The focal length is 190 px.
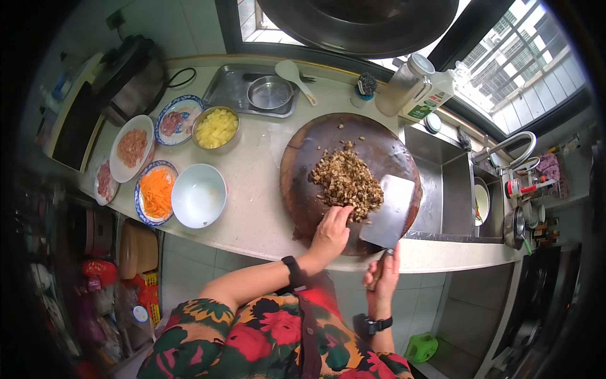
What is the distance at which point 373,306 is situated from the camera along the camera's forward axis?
0.35 m

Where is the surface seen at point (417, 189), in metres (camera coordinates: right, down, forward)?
(0.305, 0.001, 0.489)

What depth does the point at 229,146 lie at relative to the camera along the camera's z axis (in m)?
0.49

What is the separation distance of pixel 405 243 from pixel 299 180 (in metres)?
0.35

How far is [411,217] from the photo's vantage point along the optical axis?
46.8 centimetres

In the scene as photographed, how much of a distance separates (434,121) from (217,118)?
748mm

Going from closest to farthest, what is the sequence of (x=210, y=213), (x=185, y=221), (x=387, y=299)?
(x=387, y=299)
(x=185, y=221)
(x=210, y=213)

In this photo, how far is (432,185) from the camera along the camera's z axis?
77.3 cm

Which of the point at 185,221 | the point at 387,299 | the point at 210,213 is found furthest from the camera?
the point at 210,213

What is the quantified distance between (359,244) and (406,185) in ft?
0.64

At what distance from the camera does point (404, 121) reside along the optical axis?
2.016ft

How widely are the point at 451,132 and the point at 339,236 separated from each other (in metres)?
0.68

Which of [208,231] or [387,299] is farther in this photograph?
[208,231]

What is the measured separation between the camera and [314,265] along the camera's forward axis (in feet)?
1.15

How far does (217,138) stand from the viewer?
0.45 m

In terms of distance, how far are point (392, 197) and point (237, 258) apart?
1.16 m

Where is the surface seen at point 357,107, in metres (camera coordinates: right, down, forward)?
(0.155, -0.263, 0.573)

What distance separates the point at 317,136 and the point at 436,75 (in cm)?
39.4

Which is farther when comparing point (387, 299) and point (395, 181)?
point (395, 181)

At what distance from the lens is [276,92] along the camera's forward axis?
0.55 m

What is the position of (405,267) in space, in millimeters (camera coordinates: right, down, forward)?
(279, 229, 480)

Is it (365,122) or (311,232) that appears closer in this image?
(311,232)

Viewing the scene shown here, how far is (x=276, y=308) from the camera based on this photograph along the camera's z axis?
24.0 cm
